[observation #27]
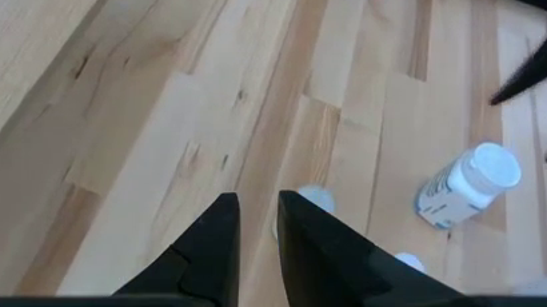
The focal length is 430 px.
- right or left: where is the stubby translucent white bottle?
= right
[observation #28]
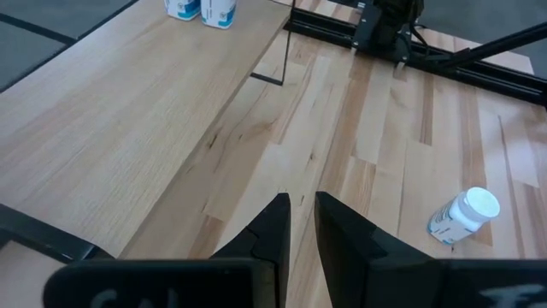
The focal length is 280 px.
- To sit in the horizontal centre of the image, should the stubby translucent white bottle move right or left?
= left
